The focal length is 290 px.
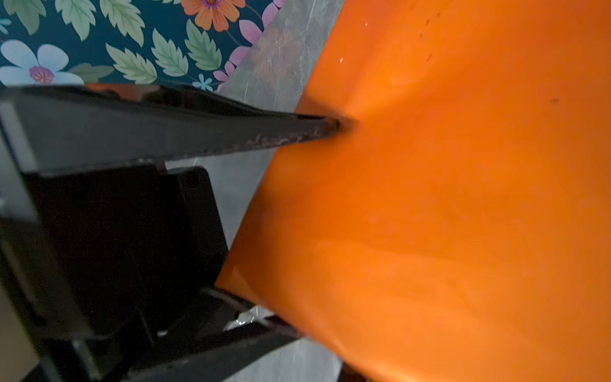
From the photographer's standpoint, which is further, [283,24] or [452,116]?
[283,24]

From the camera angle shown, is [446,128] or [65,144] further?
[65,144]

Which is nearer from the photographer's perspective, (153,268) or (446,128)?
(446,128)

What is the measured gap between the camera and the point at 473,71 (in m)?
0.059

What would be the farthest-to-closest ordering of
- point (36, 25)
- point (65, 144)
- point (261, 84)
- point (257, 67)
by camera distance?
point (36, 25)
point (257, 67)
point (261, 84)
point (65, 144)

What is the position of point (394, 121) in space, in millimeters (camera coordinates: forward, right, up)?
(75, 25, 18)

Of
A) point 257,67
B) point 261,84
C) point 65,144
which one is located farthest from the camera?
point 257,67

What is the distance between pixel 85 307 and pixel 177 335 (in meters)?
0.030

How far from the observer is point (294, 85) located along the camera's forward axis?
32.0 centimetres

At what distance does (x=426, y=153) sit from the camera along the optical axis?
6.0cm

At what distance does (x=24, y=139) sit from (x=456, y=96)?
10.9cm

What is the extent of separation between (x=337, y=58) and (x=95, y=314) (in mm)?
115

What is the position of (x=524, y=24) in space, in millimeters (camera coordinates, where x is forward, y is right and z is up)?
(53, 47, 34)

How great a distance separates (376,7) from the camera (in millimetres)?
106

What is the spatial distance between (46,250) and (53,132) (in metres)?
0.031

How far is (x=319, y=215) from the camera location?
80mm

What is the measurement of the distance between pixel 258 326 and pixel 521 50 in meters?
0.109

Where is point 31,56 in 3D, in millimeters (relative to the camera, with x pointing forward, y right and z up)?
(501, -384, 183)

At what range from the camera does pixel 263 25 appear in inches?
21.70

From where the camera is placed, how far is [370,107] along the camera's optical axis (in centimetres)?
8.6

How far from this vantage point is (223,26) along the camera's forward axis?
0.539 m

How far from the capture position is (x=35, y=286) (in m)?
0.101

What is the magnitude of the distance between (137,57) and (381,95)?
564mm
